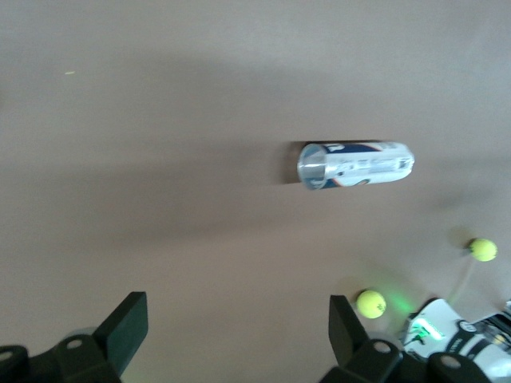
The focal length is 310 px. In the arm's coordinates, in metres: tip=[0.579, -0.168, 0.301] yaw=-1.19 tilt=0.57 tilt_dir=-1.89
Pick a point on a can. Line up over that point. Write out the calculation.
Can: pixel (327, 165)
Where the gripper would land: (148, 155)
Offset right in the image ≈ 0.250 m
Offset up in the image ≈ -0.040 m
Image right, in the arm's axes = (cos(yaw), sin(yaw)) = (cos(-1.19), sin(-1.19)) = (0.372, -0.928)
Image up, in the arm's axes = (-sin(yaw), cos(yaw)) = (0.928, 0.372)
Move = offset right · image right + offset up · image up = 0.250 · (0.372, -0.928) + (-0.040) · (0.928, 0.372) = (0.056, -0.247) m
New position = tip + move = (0.579, -0.168) + (0.056, -0.247) = (0.635, -0.415) m
Distance to move = √(0.056² + (-0.247)²) = 0.253 m
Already lined up (within 0.02 m)? 0.253 ≥ 0.02, so no
